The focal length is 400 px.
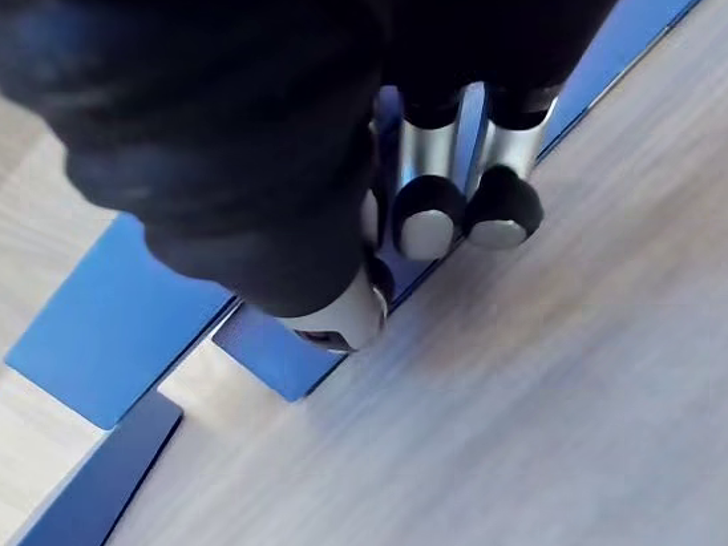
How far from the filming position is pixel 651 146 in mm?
119

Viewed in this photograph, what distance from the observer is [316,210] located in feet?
0.211

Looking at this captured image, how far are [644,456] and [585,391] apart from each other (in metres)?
0.017

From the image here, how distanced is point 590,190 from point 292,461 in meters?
0.136

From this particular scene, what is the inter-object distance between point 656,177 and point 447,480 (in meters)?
0.094

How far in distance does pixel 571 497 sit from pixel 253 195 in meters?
0.067

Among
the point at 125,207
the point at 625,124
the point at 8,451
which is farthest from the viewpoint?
the point at 8,451

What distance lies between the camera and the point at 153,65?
0.141 ft

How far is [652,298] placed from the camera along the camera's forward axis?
0.261 ft

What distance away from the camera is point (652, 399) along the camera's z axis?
2.54 inches

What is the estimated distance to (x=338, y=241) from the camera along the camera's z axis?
0.073 m

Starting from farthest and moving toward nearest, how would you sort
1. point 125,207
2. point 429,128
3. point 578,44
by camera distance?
point 429,128 → point 578,44 → point 125,207

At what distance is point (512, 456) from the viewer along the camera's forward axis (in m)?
0.077

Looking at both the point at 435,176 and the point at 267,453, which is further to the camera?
the point at 267,453

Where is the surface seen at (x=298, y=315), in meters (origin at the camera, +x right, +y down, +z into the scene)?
(-0.014, 0.009, 0.085)

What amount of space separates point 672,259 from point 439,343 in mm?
64

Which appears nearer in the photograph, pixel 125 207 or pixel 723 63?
pixel 125 207

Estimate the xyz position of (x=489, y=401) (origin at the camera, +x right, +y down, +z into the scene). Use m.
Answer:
(0.029, 0.030, 0.093)

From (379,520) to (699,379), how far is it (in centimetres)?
6.9

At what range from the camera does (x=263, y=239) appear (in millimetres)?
63

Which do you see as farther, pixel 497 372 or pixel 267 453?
pixel 267 453

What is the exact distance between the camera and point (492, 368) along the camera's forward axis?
10.0 cm

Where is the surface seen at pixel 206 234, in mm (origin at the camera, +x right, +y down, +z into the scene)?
(-24, -6, 60)
